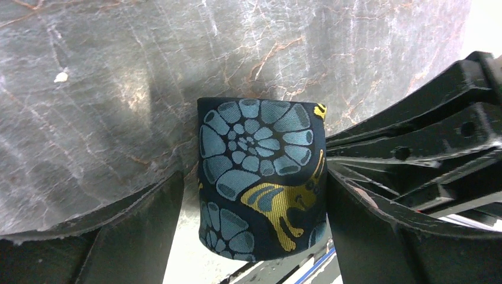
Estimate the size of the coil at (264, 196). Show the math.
True size ≈ 7.2 cm
Opposite edges: (263, 99), (265, 260)
Apparent size = √((265 − 263)² + (260 − 99)²) = 161 px
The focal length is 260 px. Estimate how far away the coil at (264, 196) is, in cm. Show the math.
Distance from the camera = focal length × true size ÷ apparent size = 260 × 7.2 ÷ 161 = 11.6 cm
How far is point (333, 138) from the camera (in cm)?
17.7
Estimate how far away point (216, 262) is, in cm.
18.9
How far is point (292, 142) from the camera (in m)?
0.114
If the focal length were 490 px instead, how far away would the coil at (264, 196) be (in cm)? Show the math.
Distance from the camera = focal length × true size ÷ apparent size = 490 × 7.2 ÷ 161 = 21.9 cm
